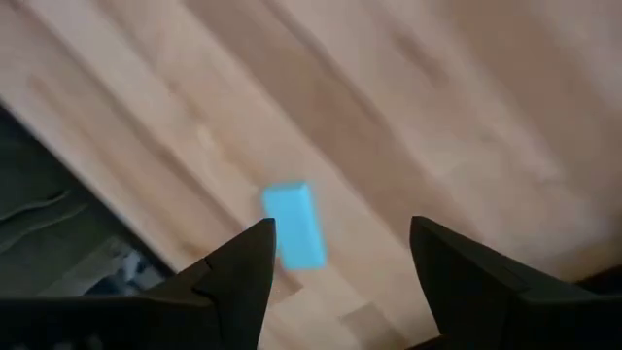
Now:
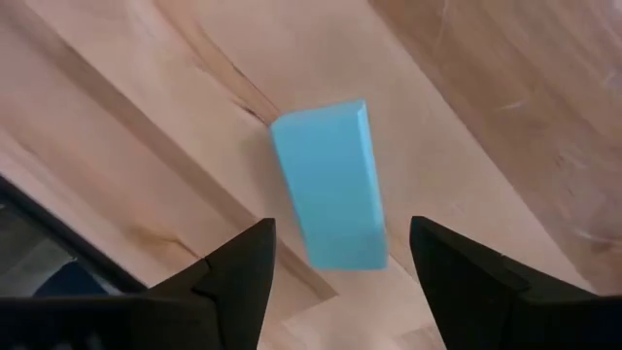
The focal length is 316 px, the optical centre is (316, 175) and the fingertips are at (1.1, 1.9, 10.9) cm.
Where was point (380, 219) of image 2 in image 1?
[320, 241]
